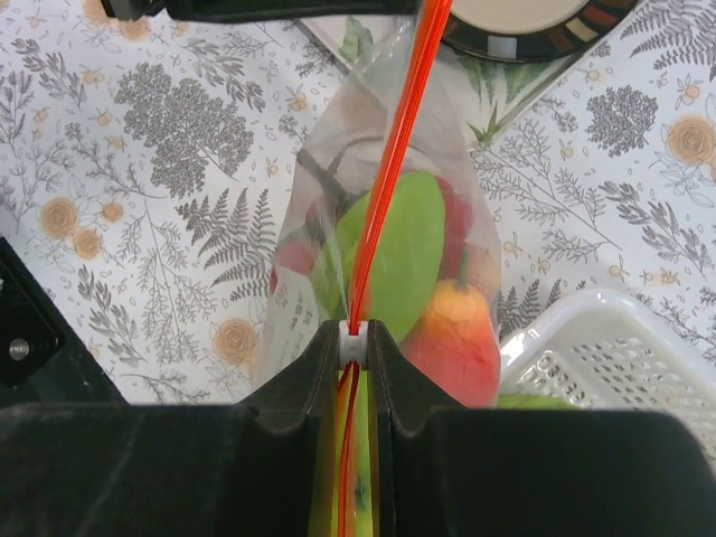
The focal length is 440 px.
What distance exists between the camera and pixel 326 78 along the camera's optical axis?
0.405 metres

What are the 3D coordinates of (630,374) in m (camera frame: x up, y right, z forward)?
(-0.070, 0.189, 0.303)

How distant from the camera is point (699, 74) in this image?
0.369 metres

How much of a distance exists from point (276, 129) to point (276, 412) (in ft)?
1.221

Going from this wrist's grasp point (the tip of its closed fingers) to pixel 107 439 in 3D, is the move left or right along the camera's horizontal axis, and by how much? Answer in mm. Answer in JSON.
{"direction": "left", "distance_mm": 17}

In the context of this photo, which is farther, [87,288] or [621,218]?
[87,288]

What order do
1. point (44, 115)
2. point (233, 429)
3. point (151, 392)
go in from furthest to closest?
1. point (44, 115)
2. point (151, 392)
3. point (233, 429)

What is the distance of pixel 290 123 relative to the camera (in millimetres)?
405

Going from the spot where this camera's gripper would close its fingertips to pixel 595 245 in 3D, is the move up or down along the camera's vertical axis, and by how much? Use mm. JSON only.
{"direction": "up", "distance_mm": 42}

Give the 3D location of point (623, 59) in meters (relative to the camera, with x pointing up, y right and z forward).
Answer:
(0.185, 0.230, 0.377)

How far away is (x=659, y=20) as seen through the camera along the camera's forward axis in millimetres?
376

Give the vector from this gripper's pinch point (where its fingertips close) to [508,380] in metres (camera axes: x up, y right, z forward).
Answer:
(-0.069, 0.124, 0.209)

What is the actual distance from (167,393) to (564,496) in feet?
1.385

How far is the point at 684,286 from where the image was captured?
356 millimetres

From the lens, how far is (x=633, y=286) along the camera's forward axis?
14.19 inches

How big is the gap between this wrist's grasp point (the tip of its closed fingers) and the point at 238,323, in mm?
268

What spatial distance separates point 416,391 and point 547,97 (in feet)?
1.236

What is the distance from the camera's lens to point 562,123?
37.8 cm

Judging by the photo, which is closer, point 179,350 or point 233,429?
point 233,429

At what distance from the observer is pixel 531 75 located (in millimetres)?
379

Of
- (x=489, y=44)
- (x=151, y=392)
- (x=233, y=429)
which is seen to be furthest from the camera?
(x=151, y=392)

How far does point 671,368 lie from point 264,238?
318 mm

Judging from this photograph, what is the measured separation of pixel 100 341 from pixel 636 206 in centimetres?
49.1

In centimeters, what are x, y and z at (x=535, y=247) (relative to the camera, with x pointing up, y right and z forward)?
(2.2, 15.0, 37.2)

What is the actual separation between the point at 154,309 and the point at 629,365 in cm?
38.9

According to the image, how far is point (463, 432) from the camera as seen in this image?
0.032 m
